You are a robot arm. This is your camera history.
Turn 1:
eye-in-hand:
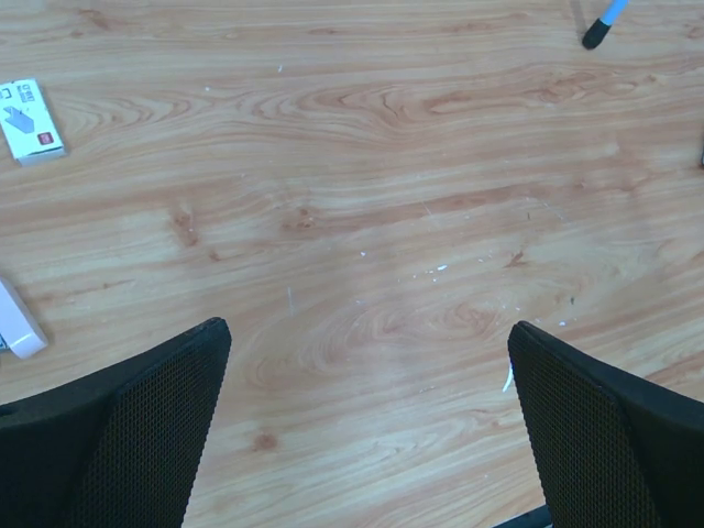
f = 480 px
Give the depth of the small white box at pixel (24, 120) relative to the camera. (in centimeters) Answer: 33.6
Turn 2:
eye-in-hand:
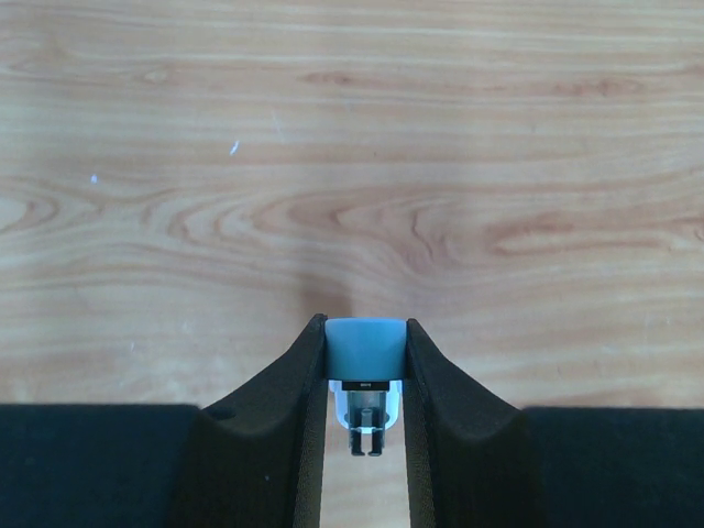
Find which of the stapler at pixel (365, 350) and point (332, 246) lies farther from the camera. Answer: point (332, 246)
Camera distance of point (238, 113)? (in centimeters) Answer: 22.9
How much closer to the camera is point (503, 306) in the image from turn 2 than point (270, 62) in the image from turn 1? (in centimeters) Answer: 16.2
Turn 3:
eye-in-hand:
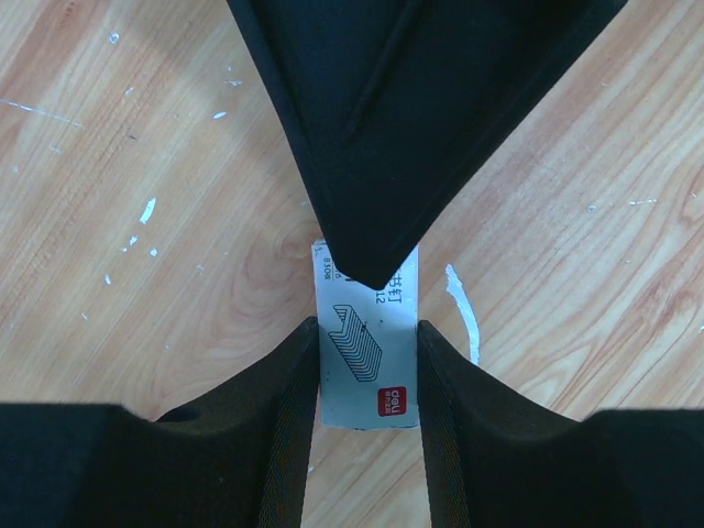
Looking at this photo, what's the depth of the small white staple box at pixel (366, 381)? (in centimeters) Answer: 13.6
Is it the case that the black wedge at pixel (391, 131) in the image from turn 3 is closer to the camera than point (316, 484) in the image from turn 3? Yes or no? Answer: Yes
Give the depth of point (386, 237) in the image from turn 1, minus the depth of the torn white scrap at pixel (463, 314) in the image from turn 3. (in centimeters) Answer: 24.9
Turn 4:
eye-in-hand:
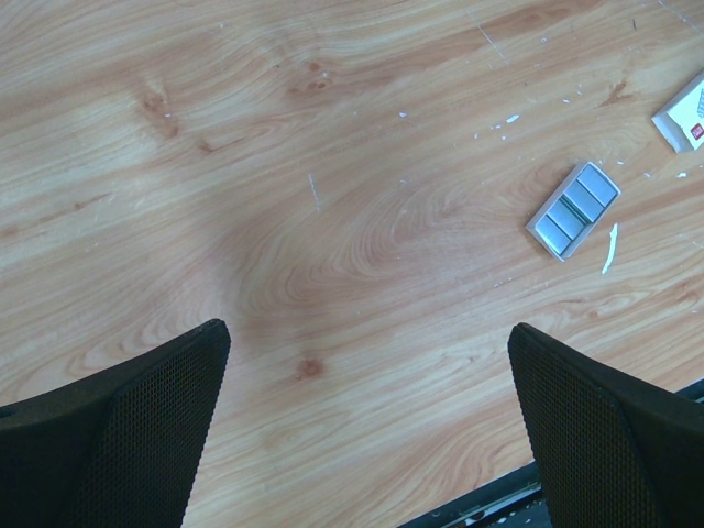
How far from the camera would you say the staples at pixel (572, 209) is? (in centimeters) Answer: 28.8
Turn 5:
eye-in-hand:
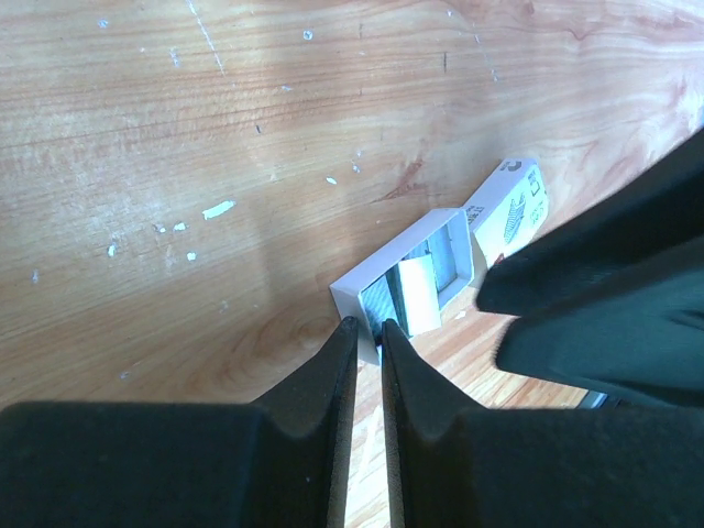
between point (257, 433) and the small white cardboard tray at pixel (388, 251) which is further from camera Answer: small white cardboard tray at pixel (388, 251)
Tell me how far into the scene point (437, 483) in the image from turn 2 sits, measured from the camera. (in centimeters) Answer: 7.0
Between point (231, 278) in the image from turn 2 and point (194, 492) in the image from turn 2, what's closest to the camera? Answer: point (194, 492) in the image from turn 2
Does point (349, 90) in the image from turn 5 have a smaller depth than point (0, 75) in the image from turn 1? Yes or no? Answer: Yes
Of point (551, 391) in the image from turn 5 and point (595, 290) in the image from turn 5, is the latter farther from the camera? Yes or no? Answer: No
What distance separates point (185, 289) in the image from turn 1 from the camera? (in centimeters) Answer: 35.3
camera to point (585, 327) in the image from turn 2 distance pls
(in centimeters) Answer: 25.3
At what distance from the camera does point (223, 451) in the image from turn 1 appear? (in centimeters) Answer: 33.5
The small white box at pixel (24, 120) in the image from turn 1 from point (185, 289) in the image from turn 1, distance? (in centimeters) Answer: 16.0
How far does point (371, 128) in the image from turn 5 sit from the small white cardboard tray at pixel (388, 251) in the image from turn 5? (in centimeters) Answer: 4.0
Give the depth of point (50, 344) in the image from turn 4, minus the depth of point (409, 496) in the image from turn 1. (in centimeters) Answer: -9.1
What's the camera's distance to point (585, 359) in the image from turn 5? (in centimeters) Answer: 10.1
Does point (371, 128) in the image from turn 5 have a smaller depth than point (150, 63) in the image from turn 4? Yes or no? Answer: Yes
